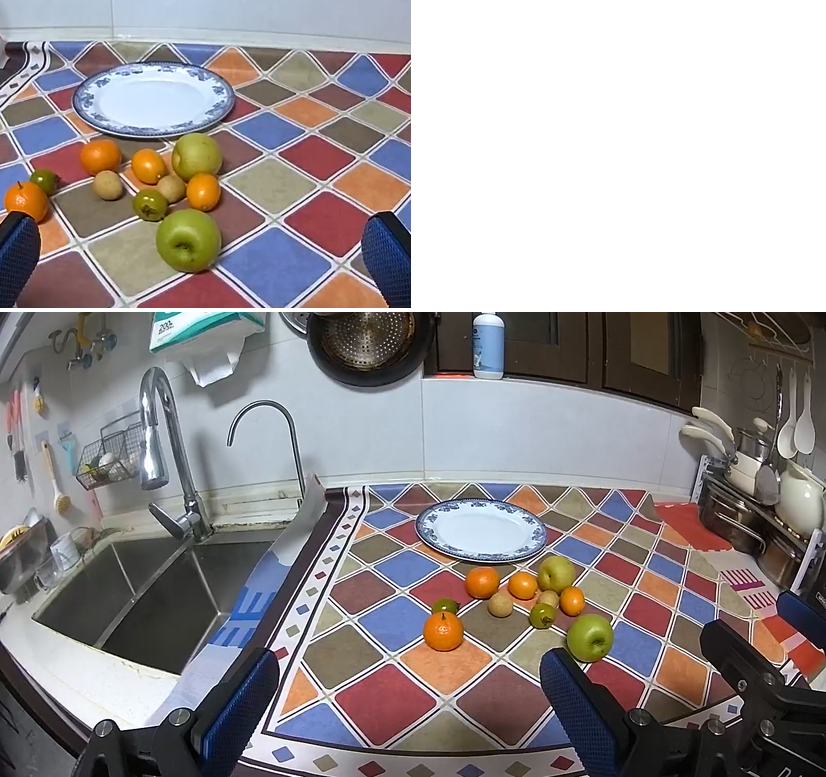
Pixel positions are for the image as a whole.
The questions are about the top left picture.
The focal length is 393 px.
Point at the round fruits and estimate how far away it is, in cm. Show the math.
Pixel: (189, 238)
Edges: (156, 247), (221, 235)
Span in pixels = √((221 - 156)² + (247 - 235)²) = 66 px
True span ≈ 4.9 cm
Distance from the camera = focal length × true span / span in pixels = 393 × 4.9 / 66 = 29.2 cm
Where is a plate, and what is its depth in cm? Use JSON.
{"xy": [94, 114], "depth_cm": 48.1}
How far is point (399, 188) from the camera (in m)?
0.372
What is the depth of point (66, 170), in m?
0.396
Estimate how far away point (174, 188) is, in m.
0.349
